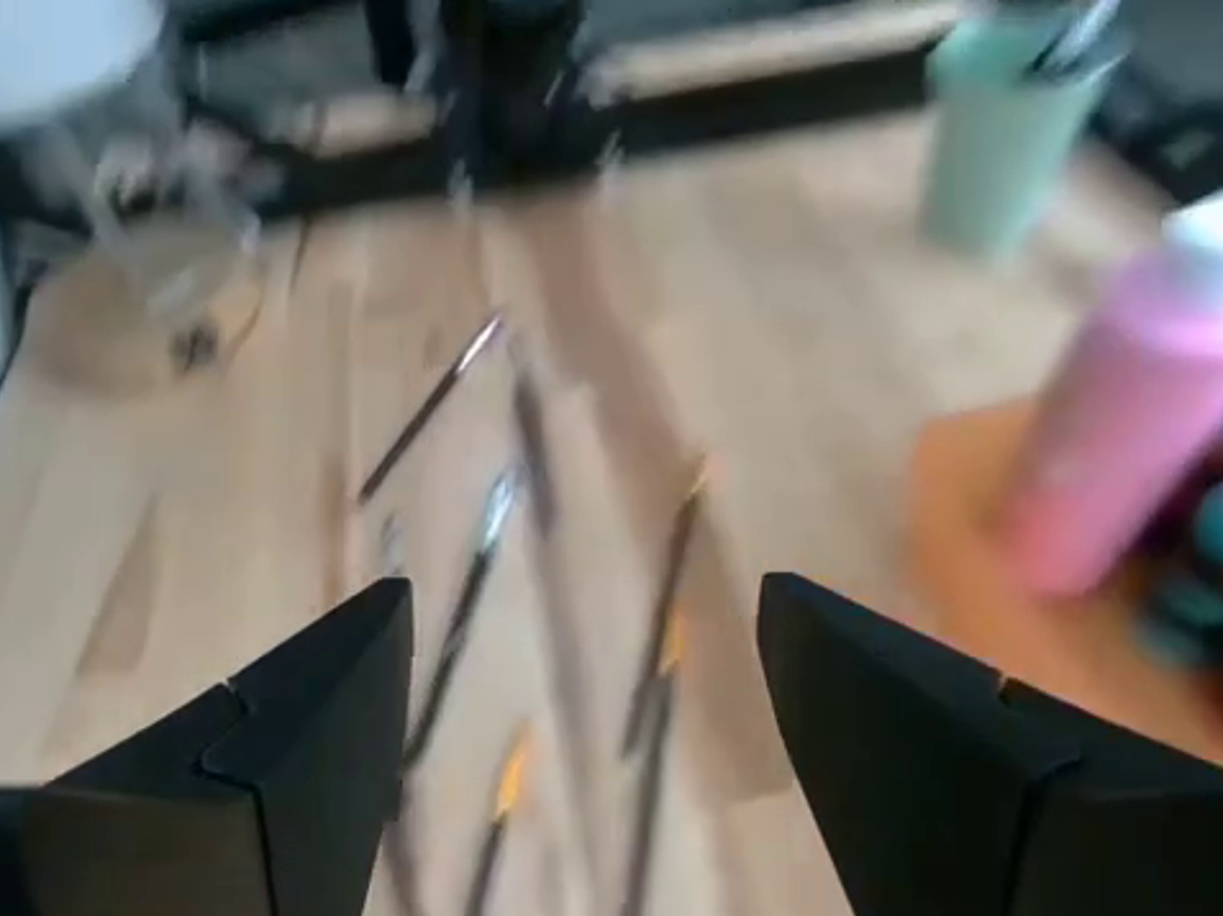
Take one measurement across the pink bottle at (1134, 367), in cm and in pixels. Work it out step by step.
Real size ≈ 5.3 cm
Edges: (1083, 327), (1217, 431)
Size in pixels = √((1217 − 1083)² + (431 − 327)²) = 170 px
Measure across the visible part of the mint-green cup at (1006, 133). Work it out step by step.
Real size ≈ 7.7 cm
Edges: (937, 99), (1065, 163)
Size in pixels = √((1065 − 937)² + (163 − 99)²) = 143 px
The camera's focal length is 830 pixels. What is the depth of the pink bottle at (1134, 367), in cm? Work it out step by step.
Depth = focal length × real size ÷ size in pixels = 830 × 5.3 ÷ 170 = 25.9 cm
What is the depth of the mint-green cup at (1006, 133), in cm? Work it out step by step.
Depth = focal length × real size ÷ size in pixels = 830 × 7.7 ÷ 143 = 44.7 cm
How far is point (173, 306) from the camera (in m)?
0.50
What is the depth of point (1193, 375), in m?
0.24
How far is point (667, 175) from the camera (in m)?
0.58
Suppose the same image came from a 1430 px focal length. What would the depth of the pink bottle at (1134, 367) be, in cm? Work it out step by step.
Depth = focal length × real size ÷ size in pixels = 1430 × 5.3 ÷ 170 = 44.6 cm
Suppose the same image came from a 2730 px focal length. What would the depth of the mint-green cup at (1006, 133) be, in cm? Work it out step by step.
Depth = focal length × real size ÷ size in pixels = 2730 × 7.7 ÷ 143 = 147.0 cm
